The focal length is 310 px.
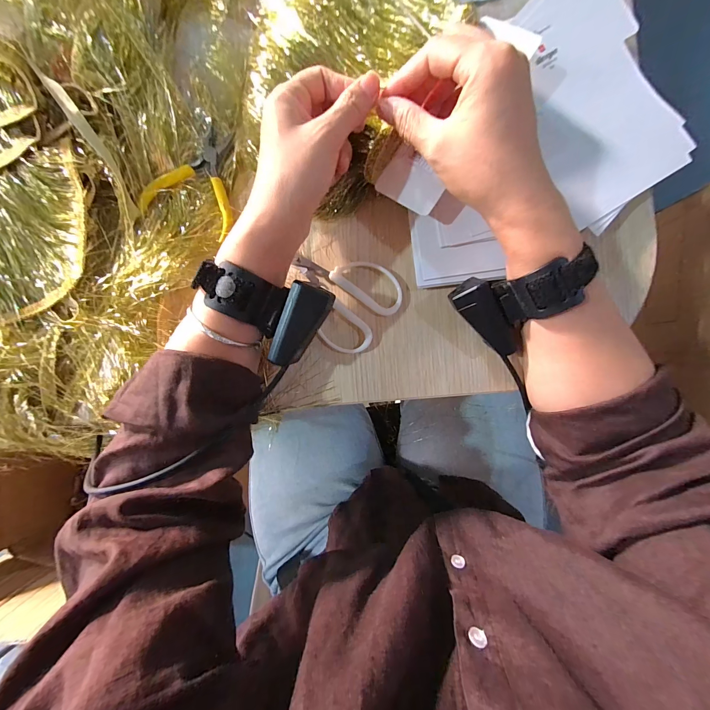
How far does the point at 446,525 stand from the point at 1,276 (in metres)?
0.481

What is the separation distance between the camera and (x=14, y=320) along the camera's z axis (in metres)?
0.292

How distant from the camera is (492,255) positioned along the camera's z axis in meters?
0.272

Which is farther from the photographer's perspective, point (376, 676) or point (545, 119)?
point (545, 119)

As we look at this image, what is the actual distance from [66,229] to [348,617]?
1.312 ft

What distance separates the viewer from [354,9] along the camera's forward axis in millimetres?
264

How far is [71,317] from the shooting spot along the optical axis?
0.298 m

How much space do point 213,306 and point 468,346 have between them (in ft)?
0.741

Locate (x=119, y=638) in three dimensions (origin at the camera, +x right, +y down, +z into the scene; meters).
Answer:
(-0.119, 0.143, 0.158)

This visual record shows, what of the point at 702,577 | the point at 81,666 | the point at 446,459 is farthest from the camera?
the point at 446,459

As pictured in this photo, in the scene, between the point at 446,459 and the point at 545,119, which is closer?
the point at 545,119

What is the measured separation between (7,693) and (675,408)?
0.441 m

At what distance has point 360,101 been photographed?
225mm

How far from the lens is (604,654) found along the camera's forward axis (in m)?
0.195

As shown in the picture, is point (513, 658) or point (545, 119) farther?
point (545, 119)

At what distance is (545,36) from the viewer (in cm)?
28.5

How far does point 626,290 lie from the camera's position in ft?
0.968

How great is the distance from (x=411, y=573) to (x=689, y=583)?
169 millimetres

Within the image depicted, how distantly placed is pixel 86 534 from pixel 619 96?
542 millimetres

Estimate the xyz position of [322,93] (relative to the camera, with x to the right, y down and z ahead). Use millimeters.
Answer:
(-25, -199, 239)

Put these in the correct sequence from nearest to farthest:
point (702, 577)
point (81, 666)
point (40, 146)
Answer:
point (81, 666) → point (702, 577) → point (40, 146)

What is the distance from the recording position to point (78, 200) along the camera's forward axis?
0.917ft

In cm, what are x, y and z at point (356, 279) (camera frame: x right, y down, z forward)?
(0.1, -7.4, 30.6)
